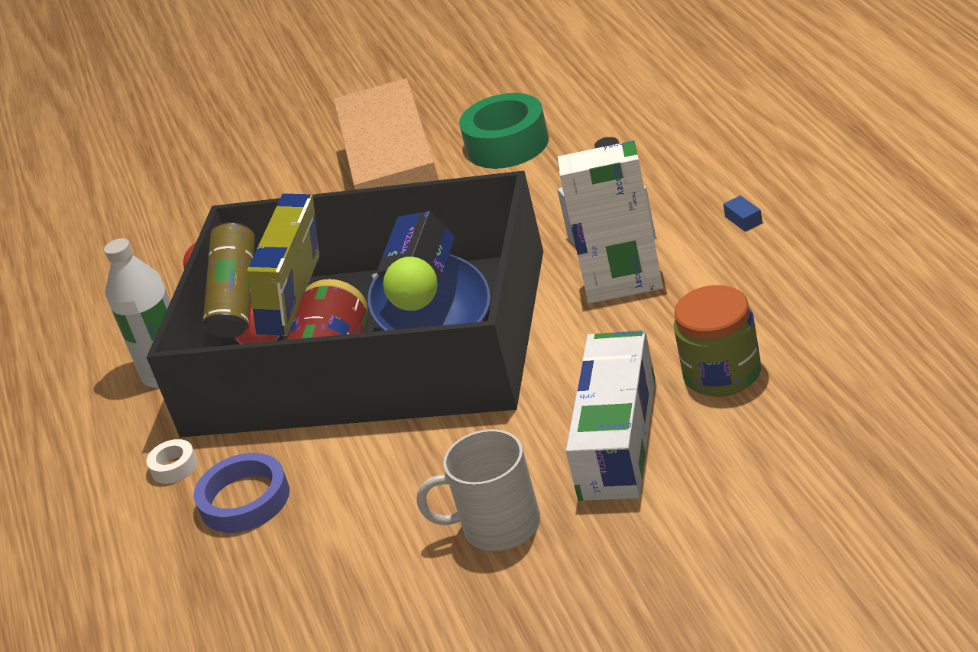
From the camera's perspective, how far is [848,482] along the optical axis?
1.76 meters

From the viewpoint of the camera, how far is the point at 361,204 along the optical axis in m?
2.17

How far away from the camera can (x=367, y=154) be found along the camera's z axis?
2281 millimetres

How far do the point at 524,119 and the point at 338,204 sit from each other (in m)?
0.32

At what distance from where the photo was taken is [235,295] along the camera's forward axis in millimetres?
2073

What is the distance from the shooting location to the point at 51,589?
6.187ft

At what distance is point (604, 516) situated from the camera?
179.5 centimetres

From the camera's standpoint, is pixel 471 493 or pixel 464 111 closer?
pixel 471 493

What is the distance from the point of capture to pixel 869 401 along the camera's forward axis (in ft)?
6.06

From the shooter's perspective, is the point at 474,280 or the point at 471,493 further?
the point at 474,280

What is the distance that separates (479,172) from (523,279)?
351 millimetres

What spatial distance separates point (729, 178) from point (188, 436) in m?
0.74

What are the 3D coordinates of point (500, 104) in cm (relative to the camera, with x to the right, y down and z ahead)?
(1.5, -30.2, 241.7)

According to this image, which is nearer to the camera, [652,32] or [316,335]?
[316,335]

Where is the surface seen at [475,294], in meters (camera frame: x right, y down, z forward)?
(-0.016, -0.038, 2.105)

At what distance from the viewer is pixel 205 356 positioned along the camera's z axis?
196.7 centimetres

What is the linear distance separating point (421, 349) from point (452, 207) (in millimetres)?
292
